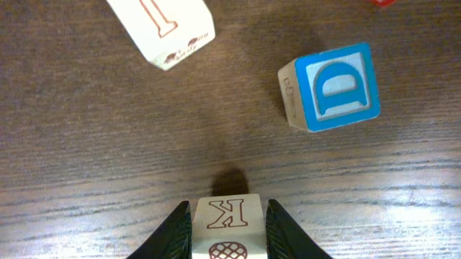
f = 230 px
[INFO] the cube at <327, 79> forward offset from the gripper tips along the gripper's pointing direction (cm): 2
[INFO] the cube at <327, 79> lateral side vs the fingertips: right
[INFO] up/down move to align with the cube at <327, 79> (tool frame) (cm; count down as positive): -5
